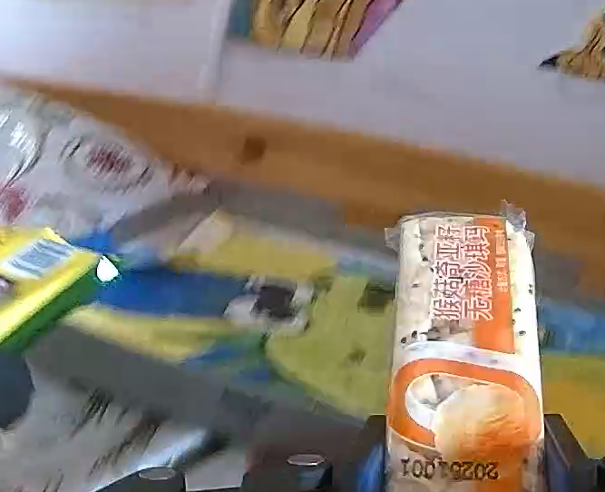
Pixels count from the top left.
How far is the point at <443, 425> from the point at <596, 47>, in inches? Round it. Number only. 19
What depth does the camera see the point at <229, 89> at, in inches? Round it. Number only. 25
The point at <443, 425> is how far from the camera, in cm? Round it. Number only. 12
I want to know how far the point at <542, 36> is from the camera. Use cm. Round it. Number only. 52
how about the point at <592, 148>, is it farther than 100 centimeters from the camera No
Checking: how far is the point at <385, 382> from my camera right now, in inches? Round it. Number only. 15
